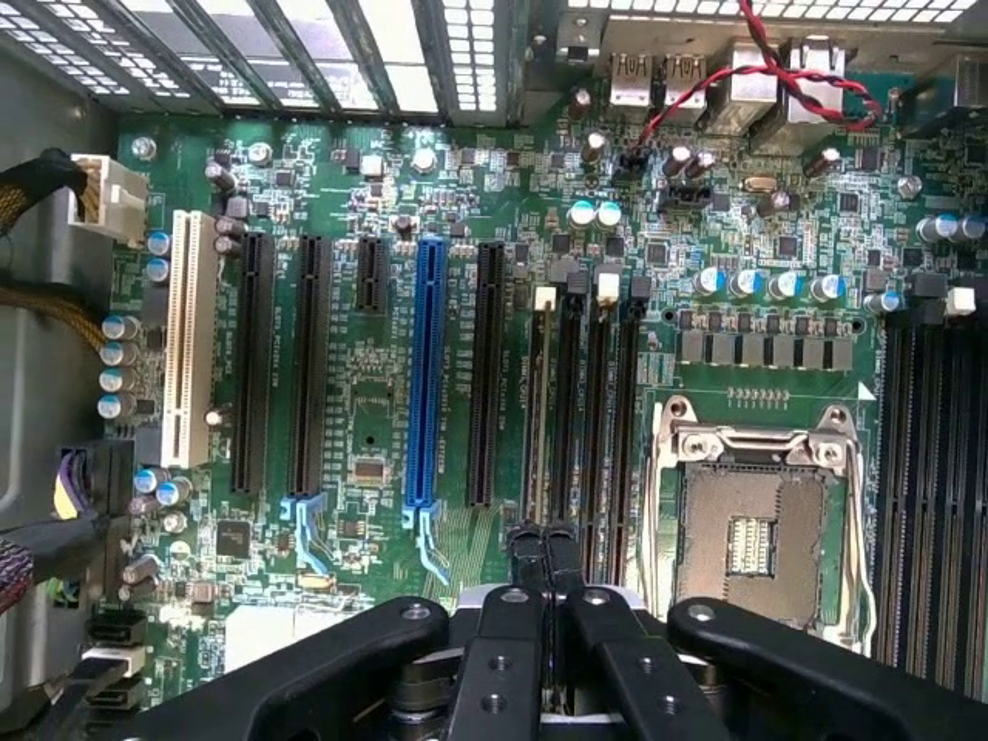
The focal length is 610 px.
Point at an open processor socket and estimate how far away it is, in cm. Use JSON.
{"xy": [755, 533], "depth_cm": 21.1}
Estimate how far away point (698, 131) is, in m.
0.21
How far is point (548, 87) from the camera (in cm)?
21.3
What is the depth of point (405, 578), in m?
0.21
